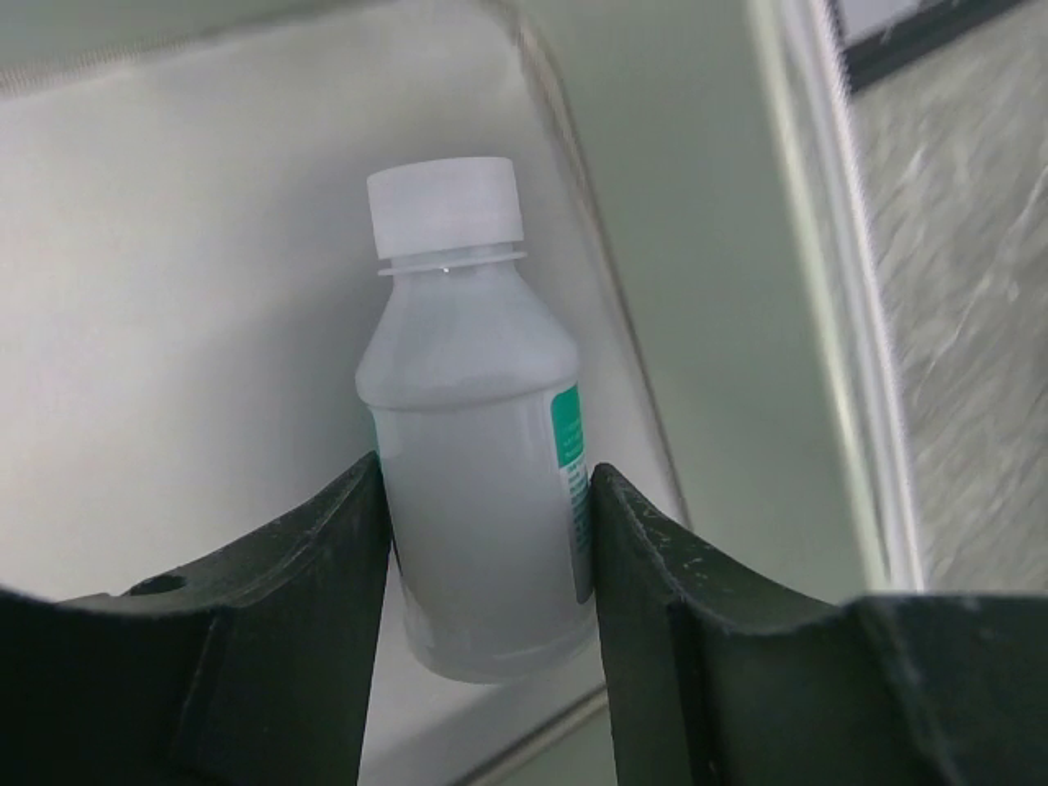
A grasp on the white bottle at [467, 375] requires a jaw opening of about 4 cm.
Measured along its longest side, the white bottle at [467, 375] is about 10 cm.
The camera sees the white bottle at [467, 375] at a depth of 11 cm.
